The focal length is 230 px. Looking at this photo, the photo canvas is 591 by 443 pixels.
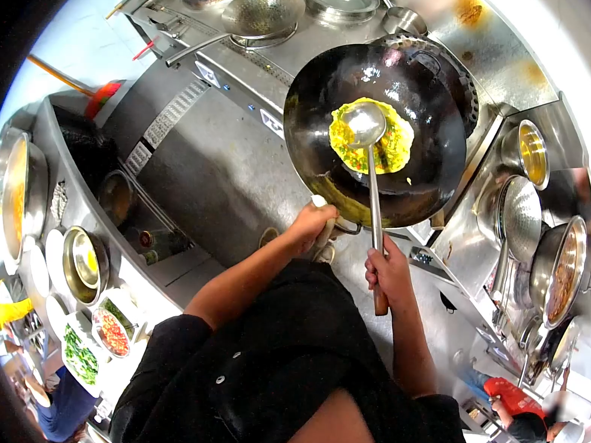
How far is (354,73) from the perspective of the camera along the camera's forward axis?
519mm

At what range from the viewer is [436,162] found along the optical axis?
539mm

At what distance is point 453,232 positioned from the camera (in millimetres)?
655

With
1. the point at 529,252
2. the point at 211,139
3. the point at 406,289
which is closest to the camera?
the point at 406,289

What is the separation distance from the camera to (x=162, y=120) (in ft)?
4.476

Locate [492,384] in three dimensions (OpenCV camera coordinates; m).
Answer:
(1.629, 1.396, 1.042)

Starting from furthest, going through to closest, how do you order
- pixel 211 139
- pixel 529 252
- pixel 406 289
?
1. pixel 211 139
2. pixel 529 252
3. pixel 406 289

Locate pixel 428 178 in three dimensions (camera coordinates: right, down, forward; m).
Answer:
(0.361, -0.126, 0.555)

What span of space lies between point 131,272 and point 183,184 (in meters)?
0.887

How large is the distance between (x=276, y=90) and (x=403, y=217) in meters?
0.542

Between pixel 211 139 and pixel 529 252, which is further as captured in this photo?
pixel 211 139

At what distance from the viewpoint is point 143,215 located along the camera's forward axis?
1.149m

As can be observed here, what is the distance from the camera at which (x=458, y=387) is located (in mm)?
1505

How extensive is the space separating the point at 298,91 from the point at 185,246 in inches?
40.03

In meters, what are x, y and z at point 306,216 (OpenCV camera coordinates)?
(0.020, -0.009, 0.427)

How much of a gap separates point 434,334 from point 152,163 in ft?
8.480

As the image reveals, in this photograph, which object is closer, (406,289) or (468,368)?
(406,289)

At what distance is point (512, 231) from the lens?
21.73 inches

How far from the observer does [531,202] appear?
1.699 ft

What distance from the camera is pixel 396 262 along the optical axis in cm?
37.3

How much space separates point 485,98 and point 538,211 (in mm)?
601

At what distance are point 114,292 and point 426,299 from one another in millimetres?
1883
